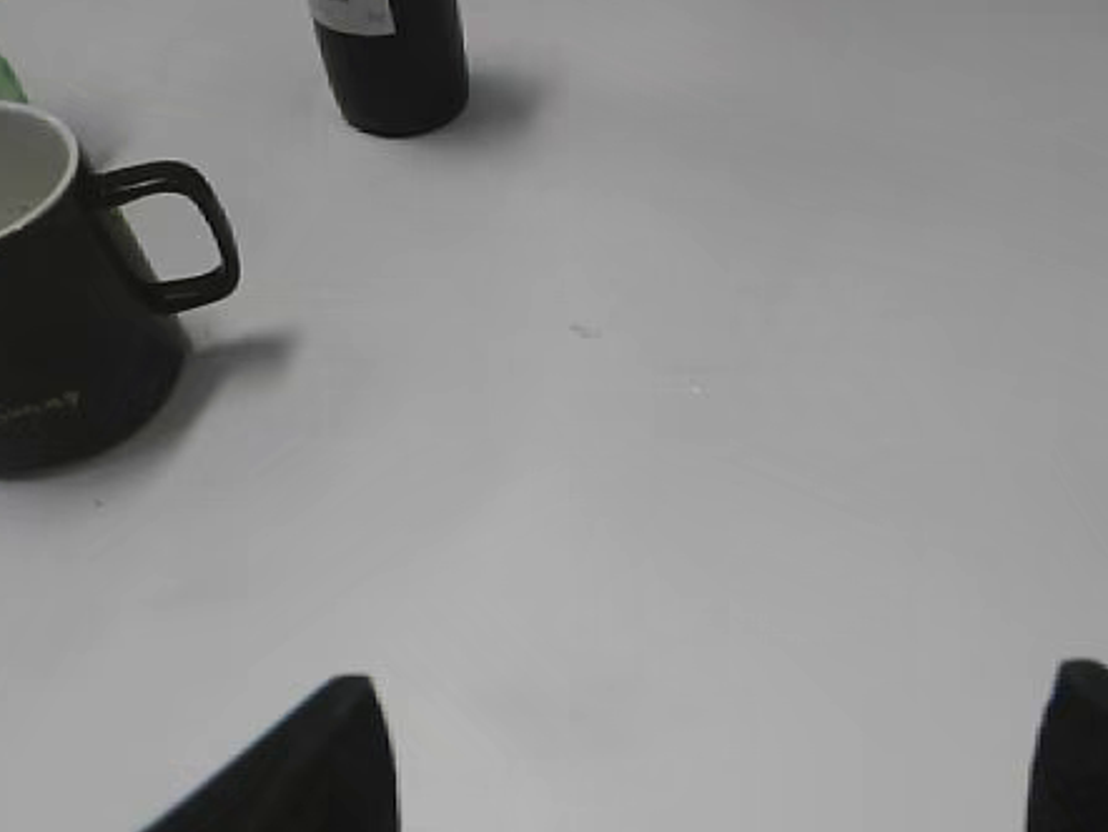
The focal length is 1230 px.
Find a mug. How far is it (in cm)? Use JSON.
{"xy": [28, 334], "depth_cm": 36.6}
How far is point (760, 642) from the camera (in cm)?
37.0
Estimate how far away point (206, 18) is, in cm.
58.8
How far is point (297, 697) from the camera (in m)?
0.356
